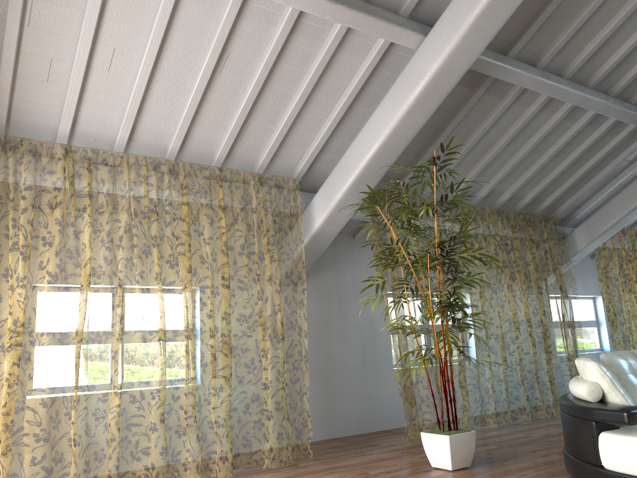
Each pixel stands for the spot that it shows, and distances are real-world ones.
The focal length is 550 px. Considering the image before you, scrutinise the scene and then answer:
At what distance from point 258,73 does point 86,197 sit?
8.45m

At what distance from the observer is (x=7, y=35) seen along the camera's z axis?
3481mm

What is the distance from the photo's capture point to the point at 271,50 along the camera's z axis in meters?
4.15

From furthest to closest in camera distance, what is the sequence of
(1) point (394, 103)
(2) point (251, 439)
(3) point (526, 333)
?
(3) point (526, 333), (2) point (251, 439), (1) point (394, 103)

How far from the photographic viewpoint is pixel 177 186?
10.8m

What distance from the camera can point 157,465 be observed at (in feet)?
32.6

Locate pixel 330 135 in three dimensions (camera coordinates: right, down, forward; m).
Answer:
(0.11, -0.97, 5.19)

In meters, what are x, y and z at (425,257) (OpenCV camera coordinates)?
(0.84, 0.15, 4.36)

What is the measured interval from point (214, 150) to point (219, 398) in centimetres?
633

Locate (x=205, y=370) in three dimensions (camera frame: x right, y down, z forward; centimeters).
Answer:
(-212, 246, 1038)

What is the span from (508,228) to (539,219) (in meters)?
0.60

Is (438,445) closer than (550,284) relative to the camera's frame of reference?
Yes

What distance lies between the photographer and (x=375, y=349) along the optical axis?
654cm

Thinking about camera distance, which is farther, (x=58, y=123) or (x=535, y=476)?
(x=58, y=123)

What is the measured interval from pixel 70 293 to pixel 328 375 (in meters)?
7.27

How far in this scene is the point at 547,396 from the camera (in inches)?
416

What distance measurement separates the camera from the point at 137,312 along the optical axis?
34.6ft

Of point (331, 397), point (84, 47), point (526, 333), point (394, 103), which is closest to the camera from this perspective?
point (84, 47)

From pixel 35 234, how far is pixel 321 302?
25.9 feet

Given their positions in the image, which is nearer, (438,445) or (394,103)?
(438,445)

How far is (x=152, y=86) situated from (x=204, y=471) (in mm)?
7194

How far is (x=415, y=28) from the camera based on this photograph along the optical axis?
4220 millimetres

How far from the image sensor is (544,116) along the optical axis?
5.92m
